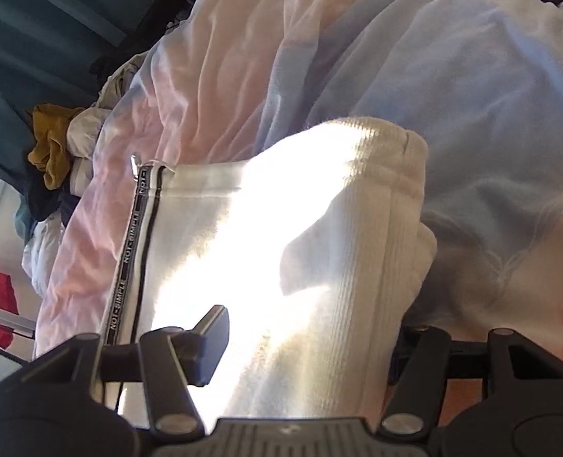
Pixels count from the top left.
Pixel <147, 298> is at a depth of 25.8 cm.
The Euclidean distance from pixel <556, 71> to pixel <18, 14> measures 162.1 cm.
In this image, the depth of pixel <18, 14> is roughly 103.9 cm.
The distance from the camera to pixel <460, 92> is 16.0 cm.
Comparing how far pixel <232, 232> and pixel <556, 71> are from the camera, the nearer is pixel <556, 71>.
From the look of it, pixel <439, 23> is 18.3 cm from the camera.
The camera sees pixel <28, 217> at a depth of 113.6 cm.
